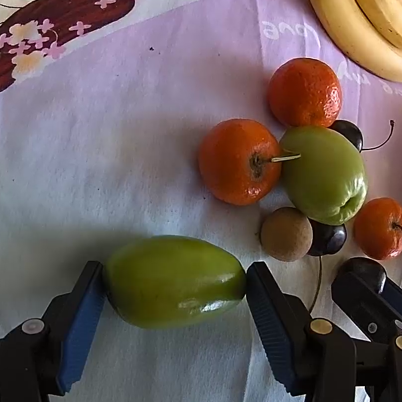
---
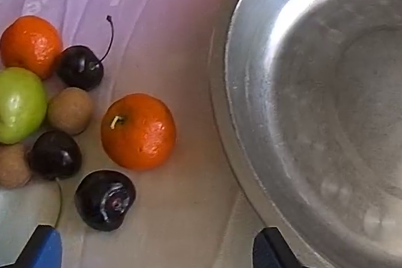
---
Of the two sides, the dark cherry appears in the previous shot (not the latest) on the right.
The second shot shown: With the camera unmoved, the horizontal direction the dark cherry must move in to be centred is right.
